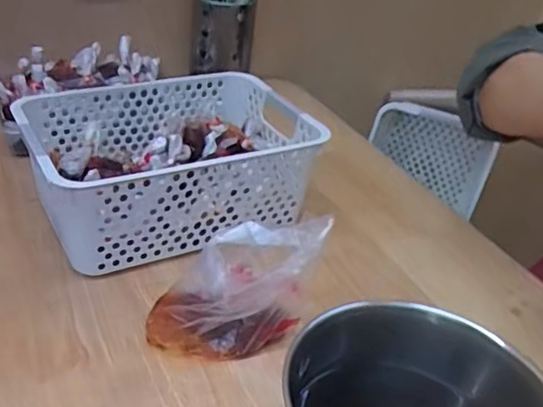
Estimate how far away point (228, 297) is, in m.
0.470
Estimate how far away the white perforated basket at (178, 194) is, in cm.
65.3
